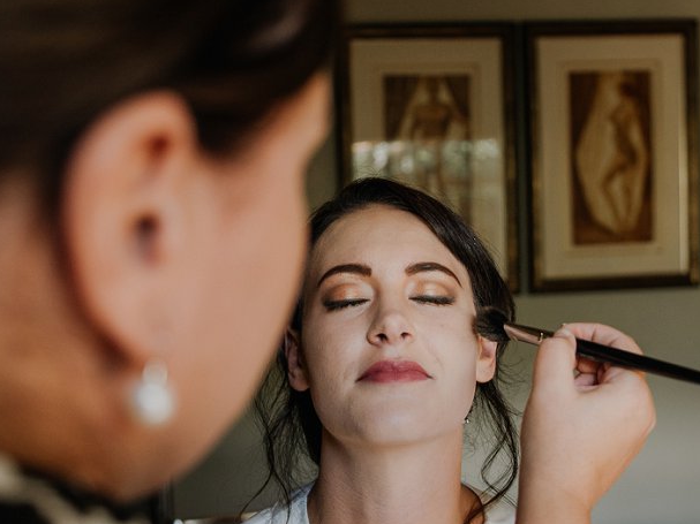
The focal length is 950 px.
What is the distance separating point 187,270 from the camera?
0.41 m

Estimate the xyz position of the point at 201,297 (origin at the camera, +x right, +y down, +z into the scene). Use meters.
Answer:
(-0.07, 0.02, 0.42)

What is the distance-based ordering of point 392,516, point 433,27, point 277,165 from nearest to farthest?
point 277,165 → point 392,516 → point 433,27

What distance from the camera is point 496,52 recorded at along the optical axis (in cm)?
333

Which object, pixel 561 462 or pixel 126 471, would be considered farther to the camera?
pixel 561 462

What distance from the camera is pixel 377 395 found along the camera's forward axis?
131cm

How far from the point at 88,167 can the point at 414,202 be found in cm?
114

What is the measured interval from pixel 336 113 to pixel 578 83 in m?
0.86

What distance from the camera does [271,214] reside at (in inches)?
17.2

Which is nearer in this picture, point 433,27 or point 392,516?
point 392,516

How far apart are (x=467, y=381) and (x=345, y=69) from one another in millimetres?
2089

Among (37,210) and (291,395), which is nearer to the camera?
(37,210)

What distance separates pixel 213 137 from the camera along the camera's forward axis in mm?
405

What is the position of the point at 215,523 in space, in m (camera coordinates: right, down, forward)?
(-0.35, 0.69, 2.44)

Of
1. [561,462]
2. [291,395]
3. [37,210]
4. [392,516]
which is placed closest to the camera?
[37,210]

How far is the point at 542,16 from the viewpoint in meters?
3.38

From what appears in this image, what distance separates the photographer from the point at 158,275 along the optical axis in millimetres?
402

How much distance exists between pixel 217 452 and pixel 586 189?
1.59 metres

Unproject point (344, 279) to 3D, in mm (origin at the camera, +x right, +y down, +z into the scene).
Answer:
(-9, 26, 1406)

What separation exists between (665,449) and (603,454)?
119 inches

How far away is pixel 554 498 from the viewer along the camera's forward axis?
67 centimetres

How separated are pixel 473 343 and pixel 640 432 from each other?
0.63 m

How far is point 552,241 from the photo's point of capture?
3.37 metres
